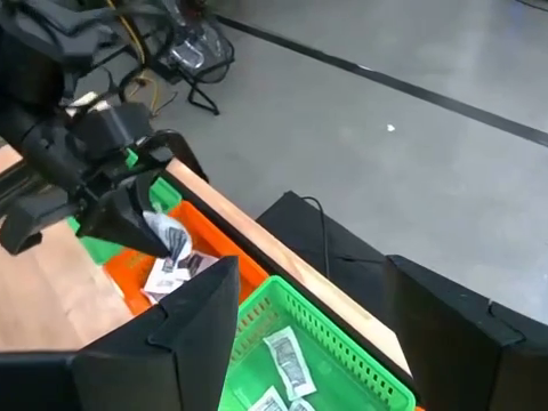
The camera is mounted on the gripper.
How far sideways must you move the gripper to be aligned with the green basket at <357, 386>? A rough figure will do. 53 millimetres right, more or less.
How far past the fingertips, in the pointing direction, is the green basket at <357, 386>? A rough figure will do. 142 millimetres or so.
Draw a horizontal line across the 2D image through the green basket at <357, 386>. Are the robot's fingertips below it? No.
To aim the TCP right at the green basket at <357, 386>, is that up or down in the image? Down, toward the green basket at <357, 386>.
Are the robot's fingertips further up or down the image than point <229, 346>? The robot's fingertips are further up in the image.
